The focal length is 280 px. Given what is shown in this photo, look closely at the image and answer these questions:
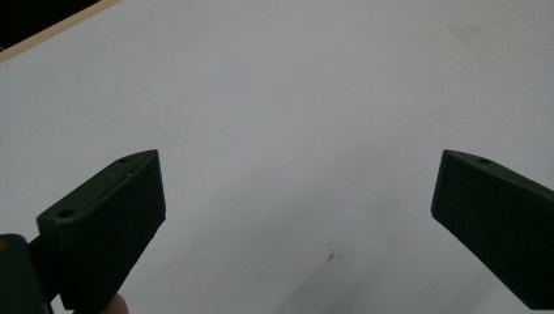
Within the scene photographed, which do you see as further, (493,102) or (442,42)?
(442,42)

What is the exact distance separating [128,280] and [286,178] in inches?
4.27

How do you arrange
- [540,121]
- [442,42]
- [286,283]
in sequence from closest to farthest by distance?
[286,283] < [540,121] < [442,42]

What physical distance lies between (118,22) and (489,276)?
0.409m

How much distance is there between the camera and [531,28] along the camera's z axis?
0.690ft

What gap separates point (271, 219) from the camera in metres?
0.165

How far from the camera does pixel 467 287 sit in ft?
0.428

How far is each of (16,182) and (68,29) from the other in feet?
0.728

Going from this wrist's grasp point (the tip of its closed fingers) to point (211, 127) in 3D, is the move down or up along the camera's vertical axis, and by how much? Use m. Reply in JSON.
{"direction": "up", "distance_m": 0.024}

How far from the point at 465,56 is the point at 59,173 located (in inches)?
12.47

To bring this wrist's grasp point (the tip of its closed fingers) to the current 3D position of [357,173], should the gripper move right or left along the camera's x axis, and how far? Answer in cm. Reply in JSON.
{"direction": "right", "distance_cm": 3.8}

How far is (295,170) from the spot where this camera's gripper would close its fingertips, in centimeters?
6.8

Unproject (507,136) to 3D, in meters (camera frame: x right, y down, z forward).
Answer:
(0.137, -0.012, 0.167)

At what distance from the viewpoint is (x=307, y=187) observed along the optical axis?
6.77 inches

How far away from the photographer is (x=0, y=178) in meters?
0.224

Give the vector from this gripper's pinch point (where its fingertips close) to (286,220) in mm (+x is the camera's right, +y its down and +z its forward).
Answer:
(-4, 34, 51)

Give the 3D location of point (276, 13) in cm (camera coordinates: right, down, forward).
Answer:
(-0.1, -14.2, 28.0)

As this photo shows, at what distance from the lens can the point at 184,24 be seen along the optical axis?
0.301m

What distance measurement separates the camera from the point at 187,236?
0.553ft

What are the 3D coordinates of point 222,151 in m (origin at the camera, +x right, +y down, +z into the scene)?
(-0.038, -0.004, 0.199)

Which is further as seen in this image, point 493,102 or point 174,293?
point 493,102

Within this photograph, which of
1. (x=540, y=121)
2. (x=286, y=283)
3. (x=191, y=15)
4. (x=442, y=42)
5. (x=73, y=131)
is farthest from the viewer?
(x=191, y=15)

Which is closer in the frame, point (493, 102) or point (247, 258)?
point (247, 258)

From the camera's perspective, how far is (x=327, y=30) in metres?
0.251

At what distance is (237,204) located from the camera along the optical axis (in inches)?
6.86

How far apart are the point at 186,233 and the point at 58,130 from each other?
16.9cm

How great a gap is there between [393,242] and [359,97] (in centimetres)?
10.4
